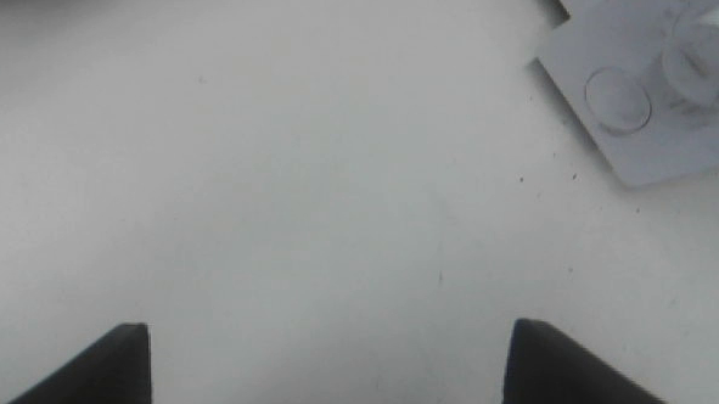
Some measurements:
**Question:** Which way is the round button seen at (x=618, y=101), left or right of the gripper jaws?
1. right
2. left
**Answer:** 1.

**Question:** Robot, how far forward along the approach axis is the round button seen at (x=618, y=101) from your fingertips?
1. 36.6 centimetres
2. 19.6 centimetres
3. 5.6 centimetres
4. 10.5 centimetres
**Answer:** 2.

